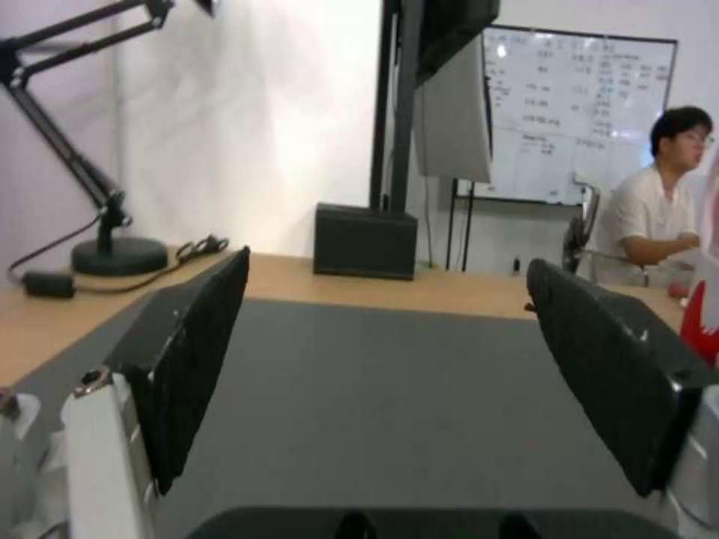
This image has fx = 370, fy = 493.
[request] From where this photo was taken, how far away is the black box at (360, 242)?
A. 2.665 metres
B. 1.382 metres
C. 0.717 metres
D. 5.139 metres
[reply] C
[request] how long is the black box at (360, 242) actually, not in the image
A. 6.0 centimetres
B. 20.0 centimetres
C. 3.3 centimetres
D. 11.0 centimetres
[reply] B
